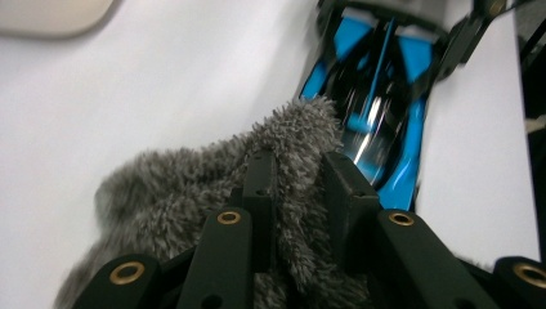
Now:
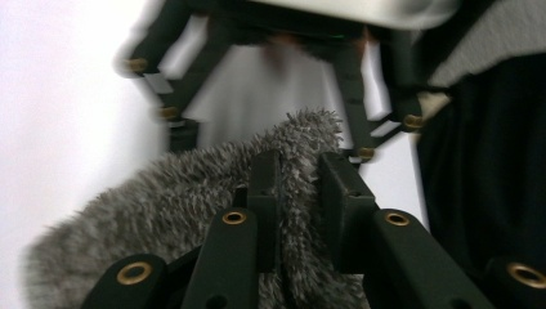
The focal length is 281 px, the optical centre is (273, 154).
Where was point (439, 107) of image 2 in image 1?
[538, 129]
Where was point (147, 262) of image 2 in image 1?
on the gripper
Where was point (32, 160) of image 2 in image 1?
[200, 18]
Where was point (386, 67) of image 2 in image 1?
moved
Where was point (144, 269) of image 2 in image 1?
on the gripper
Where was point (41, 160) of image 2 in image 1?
[206, 20]
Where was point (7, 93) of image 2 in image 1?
out of view
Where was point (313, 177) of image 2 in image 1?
moved
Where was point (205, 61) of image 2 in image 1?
moved
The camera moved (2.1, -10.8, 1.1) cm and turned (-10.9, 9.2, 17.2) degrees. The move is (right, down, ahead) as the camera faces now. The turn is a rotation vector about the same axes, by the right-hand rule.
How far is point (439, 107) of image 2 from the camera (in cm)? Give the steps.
Match in image 1: (538, 129)
Lens distortion: small
Without the rotation = (538, 129) rotated by (10.9, -9.2, -17.2) degrees = (451, 14)
Shift in y = 14 − 107 = -93 px
Pixels from centre = 14 − 154 = -140 px
Depth = (focal length × move down − pixels from centre × move ahead) / shift = (281 × (-10.8) − (-140) × 1.1) / (-93) = (-3034.8 − (-154)) / (-93) = -2880.8 / (-93) = 31.0 cm
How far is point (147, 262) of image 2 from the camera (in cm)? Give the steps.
Match in image 1: it moves with the camera, so can't triangulate
Depth ≈ 5.7 cm
